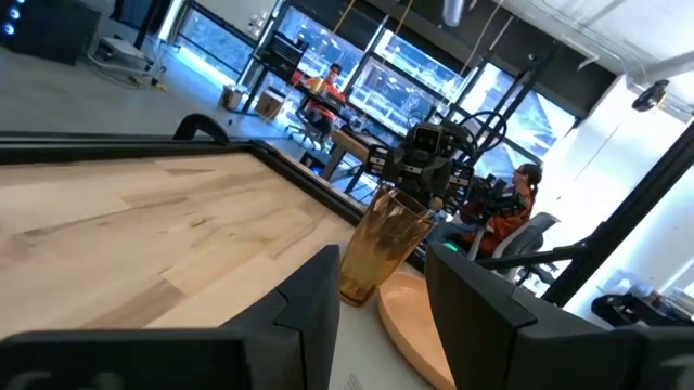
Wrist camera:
- fingertips to the amber cup located at x=396, y=223: 0.35 m
